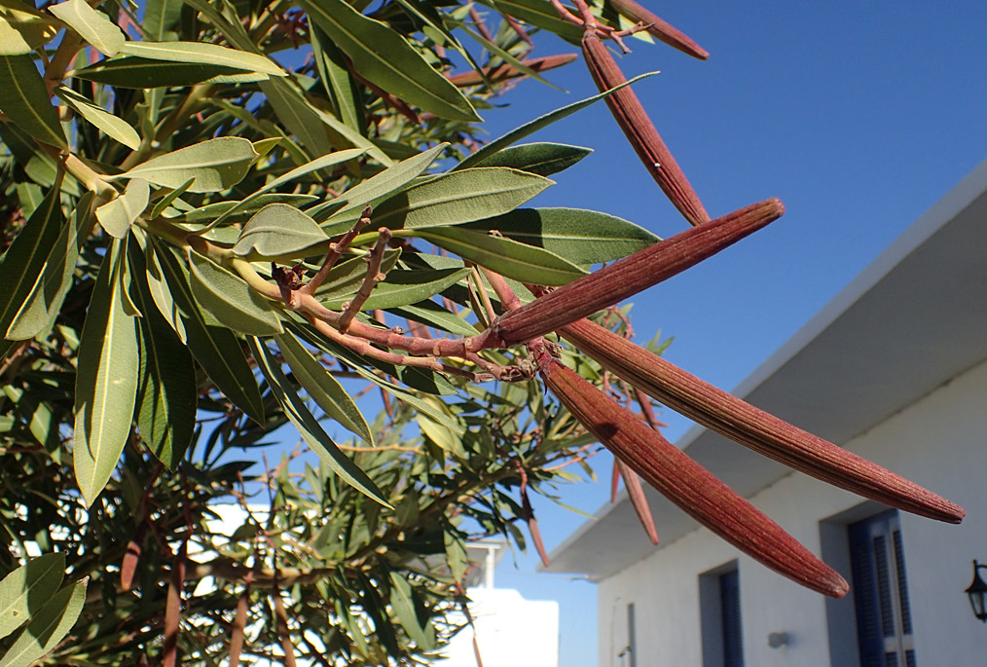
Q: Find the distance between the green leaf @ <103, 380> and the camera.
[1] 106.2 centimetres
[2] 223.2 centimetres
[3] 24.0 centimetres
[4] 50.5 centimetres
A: [4] 50.5 centimetres
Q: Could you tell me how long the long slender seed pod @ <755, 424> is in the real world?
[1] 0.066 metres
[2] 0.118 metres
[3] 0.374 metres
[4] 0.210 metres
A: [2] 0.118 metres
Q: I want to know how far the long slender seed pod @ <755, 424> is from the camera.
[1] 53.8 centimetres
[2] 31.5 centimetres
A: [2] 31.5 centimetres
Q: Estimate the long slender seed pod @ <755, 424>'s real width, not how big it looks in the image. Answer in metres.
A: 0.010 metres.
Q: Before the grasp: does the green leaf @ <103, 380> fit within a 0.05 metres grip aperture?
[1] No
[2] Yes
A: [2] Yes
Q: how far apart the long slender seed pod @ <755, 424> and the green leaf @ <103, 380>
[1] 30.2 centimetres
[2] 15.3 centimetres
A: [1] 30.2 centimetres
